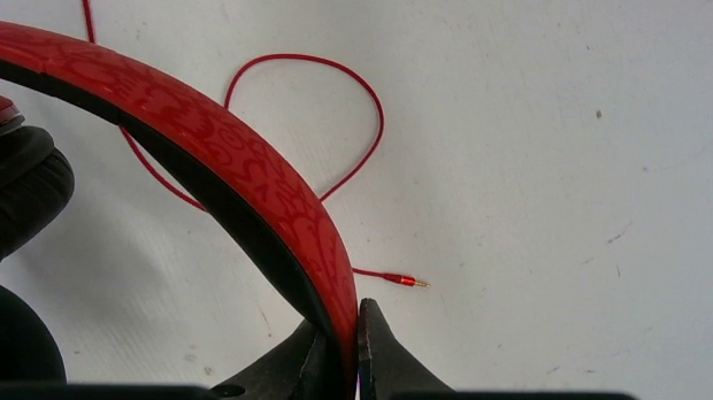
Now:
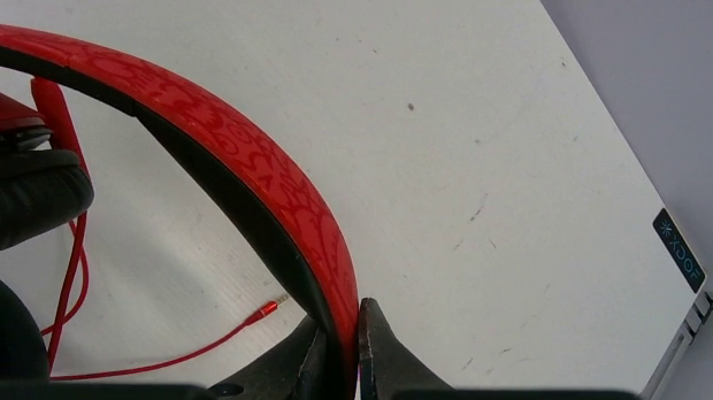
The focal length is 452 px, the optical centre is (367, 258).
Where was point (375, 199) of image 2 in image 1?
[532, 192]
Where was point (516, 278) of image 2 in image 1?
[626, 311]
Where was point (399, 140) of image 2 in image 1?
[575, 144]
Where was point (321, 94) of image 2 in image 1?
[523, 75]
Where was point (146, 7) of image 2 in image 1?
out of view
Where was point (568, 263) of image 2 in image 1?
[678, 315]
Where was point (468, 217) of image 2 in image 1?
[606, 239]
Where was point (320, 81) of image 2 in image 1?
[527, 61]
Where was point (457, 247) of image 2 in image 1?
[585, 263]
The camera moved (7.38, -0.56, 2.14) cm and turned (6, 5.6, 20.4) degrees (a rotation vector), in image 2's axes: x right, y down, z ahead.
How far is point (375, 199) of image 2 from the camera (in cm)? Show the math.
In image 1: (532, 192)
Lens distortion: small
Without the rotation = (532, 192) rotated by (-6, -5.6, -20.4) degrees = (459, 197)
Disparity in x = 459 - 375 = 84 px
Pixels from centre = 459 - 367 = 92 px
Depth = (focal length × move right - pixels from centre × move ahead) / disparity = (452 × 7.38 - 92 × 2.14) / 84 = (3335.76 - 196.88) / 84 = 3138.88 / 84 = 37.4 cm
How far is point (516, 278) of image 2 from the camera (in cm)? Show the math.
In image 1: (626, 311)
Lens distortion: small
Without the rotation = (626, 311) rotated by (-6, -5.6, -20.4) degrees = (583, 272)
Disparity in x = 583 - 516 = 67 px
Pixels from centre = 583 - 367 = 216 px
Depth = (focal length × move right - pixels from centre × move ahead) / disparity = (452 × 7.38 - 216 × 2.14) / 67 = (3335.76 - 462.24) / 67 = 2873.52 / 67 = 42.9 cm
